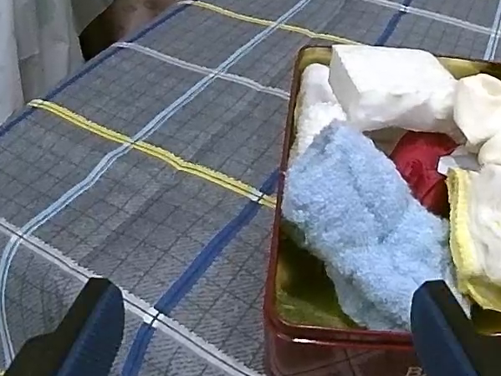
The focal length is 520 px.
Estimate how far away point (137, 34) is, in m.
0.493
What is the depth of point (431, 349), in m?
0.096
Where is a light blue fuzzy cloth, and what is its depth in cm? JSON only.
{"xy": [362, 227], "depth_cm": 23.2}
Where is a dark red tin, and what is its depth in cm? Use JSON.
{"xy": [358, 360], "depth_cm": 20.3}
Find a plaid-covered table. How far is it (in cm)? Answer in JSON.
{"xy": [141, 205], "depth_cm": 31.1}
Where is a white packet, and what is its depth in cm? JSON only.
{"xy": [391, 81], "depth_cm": 29.0}
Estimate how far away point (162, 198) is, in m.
0.318
